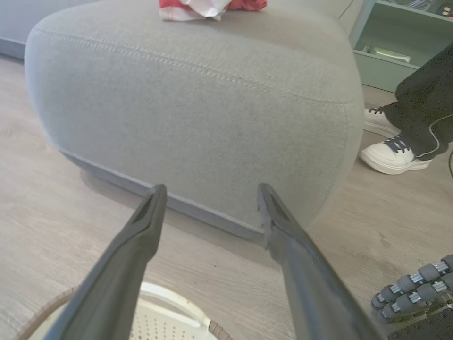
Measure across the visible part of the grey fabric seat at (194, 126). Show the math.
Real span ≈ 32.0 cm
Edges: (193, 22), (195, 217)
Span in the image = √((195 - 193)² + (217 - 22)²) = 195 px
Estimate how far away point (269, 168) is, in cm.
29.8
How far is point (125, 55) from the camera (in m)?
0.304
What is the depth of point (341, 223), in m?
0.568
